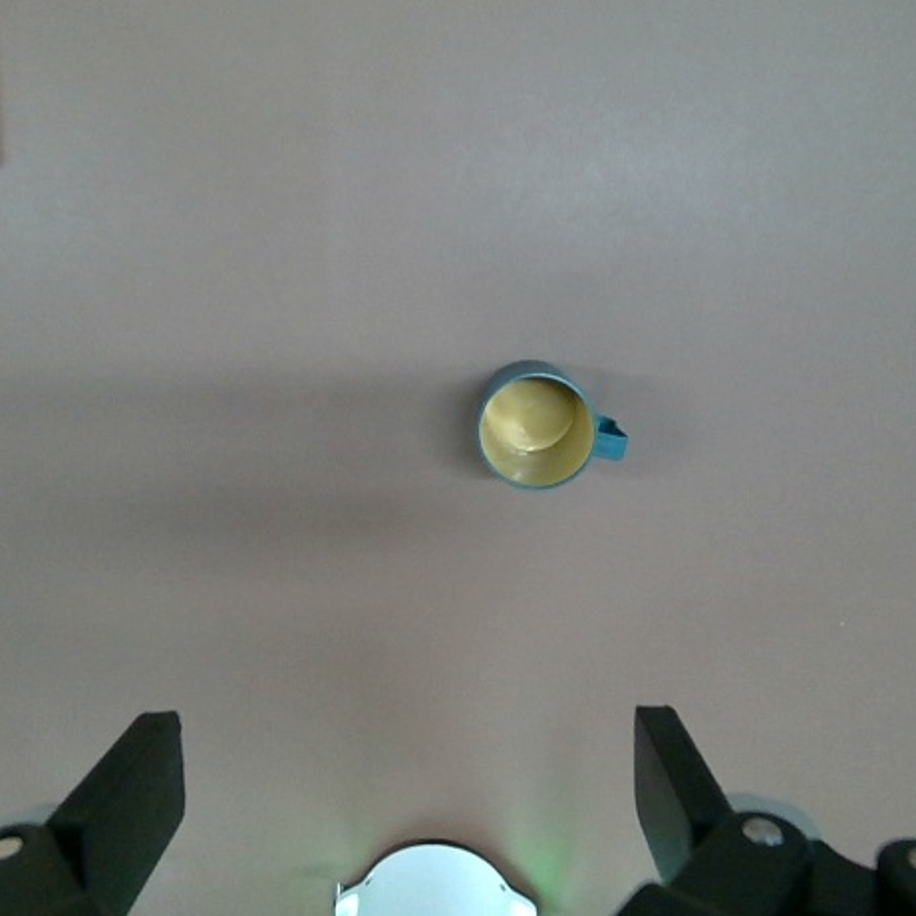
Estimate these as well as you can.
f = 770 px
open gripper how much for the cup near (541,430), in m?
Roughly 0.097 m.
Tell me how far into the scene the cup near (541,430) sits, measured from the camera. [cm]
Roughly 61.3 cm.
